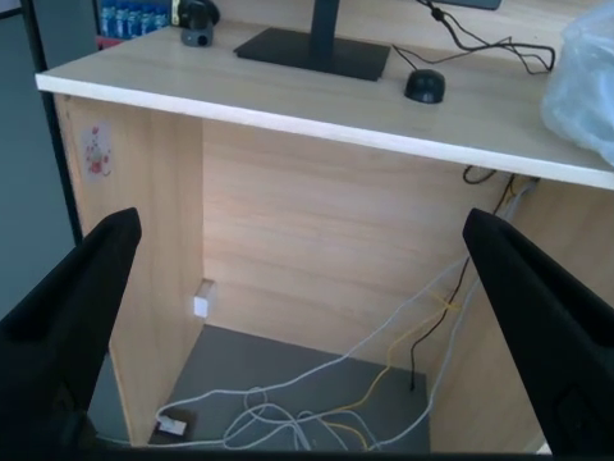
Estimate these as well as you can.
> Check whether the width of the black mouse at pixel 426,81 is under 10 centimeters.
Yep.
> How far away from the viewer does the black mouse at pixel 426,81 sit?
Estimated at 53.8 centimeters.
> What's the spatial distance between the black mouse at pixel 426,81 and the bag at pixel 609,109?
They're about 20.3 centimeters apart.
